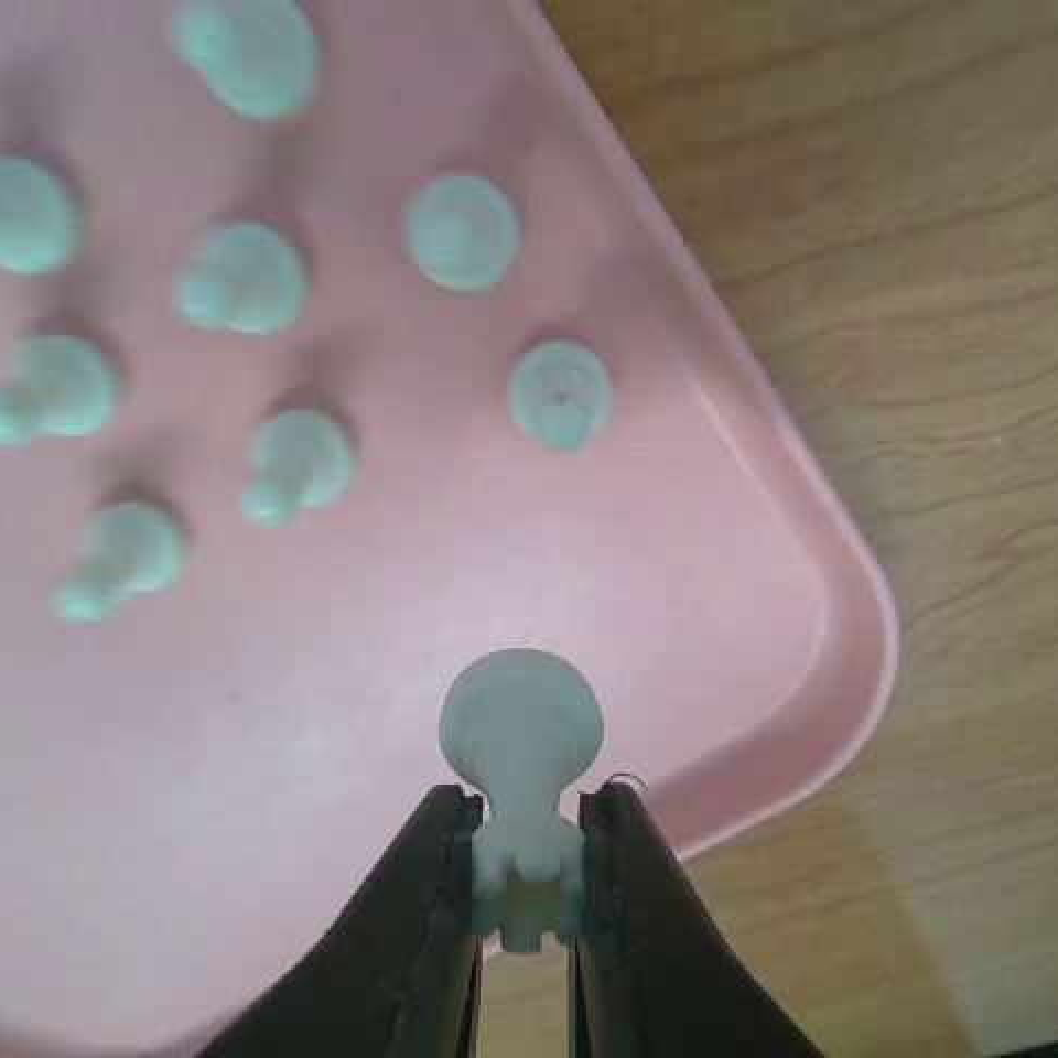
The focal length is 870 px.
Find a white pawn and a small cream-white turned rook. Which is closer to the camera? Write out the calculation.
White pawn: at (12, 214), depth ≈ 12.6 cm
Small cream-white turned rook: at (521, 717), depth ≈ 9.1 cm
Comparison: 9.1 < 12.6
Closer: small cream-white turned rook
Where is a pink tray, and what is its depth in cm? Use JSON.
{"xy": [91, 827], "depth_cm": 17.2}
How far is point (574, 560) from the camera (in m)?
0.147
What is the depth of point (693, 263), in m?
0.116
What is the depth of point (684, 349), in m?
0.131
